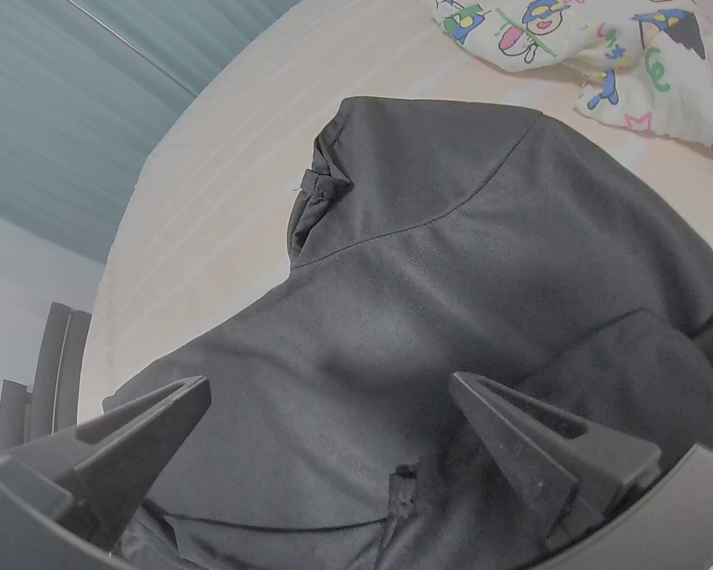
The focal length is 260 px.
1. Tell me the distance from the viewpoint to the spot at column 529, row 49.
4.6 in.
2. Estimate the distance from the camera to the spot at column 124, row 135.
39.7 in.
3. Range to the spot at column 267, row 441?
5.8 in.
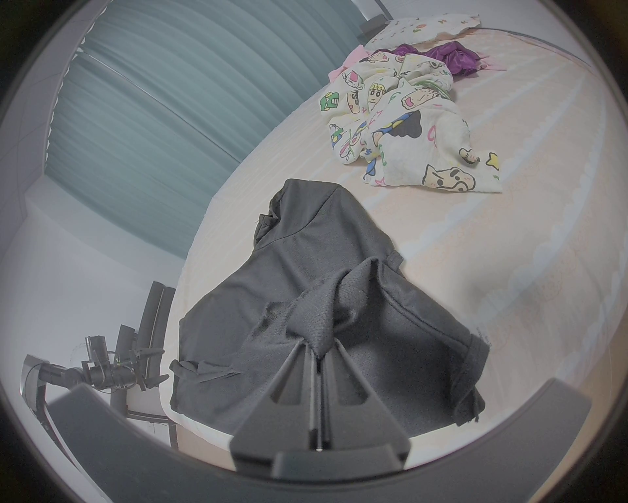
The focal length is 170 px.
4. Tell me the distance from the viewpoint to the spot at column 276, row 193.
13.2 in.
5. Estimate the distance from the camera to the spot at column 232, row 365.
7.2 in.
6. Range to the spot at column 404, row 380?
3.4 in.
